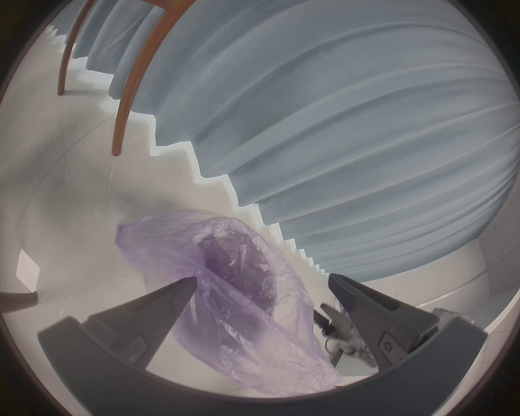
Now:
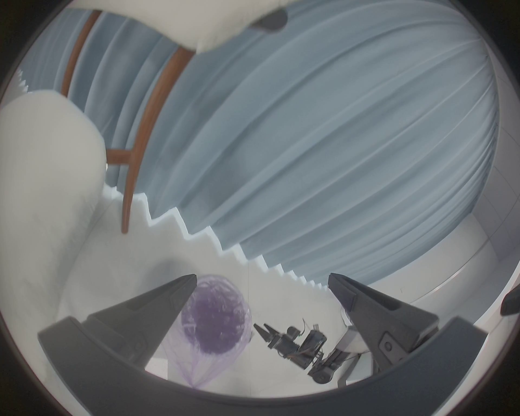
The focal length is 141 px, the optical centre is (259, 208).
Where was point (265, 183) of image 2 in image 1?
[317, 124]
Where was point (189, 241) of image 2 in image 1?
[200, 186]
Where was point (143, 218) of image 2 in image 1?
[146, 144]
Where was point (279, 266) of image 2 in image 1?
[292, 240]
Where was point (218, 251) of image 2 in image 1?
[233, 206]
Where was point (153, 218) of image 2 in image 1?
[158, 145]
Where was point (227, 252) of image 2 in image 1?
[243, 210]
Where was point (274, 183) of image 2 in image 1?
[330, 125]
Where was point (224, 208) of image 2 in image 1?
[261, 140]
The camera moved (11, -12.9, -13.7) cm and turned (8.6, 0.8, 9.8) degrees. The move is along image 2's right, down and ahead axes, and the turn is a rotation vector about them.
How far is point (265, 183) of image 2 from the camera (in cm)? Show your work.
Same point in image 1: (317, 124)
Lens distortion: too large to triangulate
Estimated depth ≈ 55.8 cm
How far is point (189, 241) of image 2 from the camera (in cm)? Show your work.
Same point in image 1: (200, 186)
Lens distortion: too large to triangulate
Estimated depth ≈ 64.2 cm
